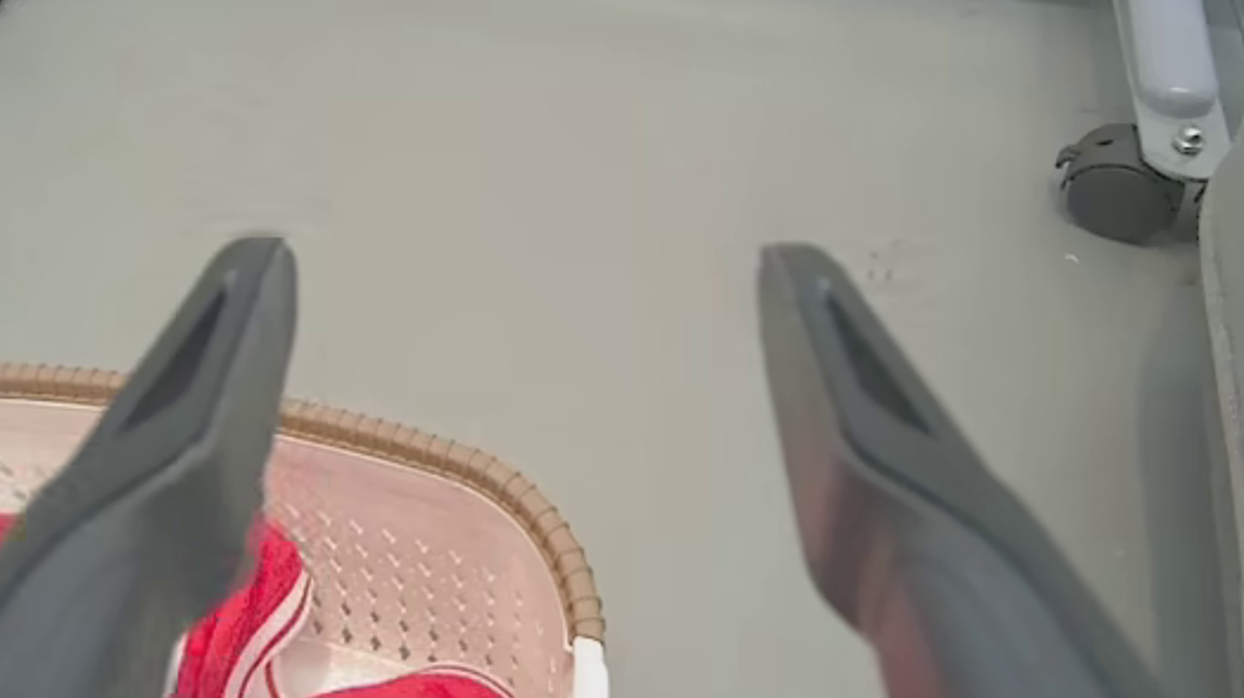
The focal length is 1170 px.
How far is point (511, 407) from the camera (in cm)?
56.4
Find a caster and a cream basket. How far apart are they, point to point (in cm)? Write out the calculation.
Caster: pixel (1119, 200), depth: about 59.5 cm
Cream basket: pixel (445, 563), depth: about 40.2 cm
Offset across the image: about 36.1 cm
Depth offset = 59.5 - 40.2 = 19.3 cm
Straight-line distance = sqrt(offset across the image^2 + depth offset^2) = sqrt(36.1^2 + 19.3^2) = 40.9 cm
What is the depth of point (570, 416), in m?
0.558
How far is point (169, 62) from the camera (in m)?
0.760
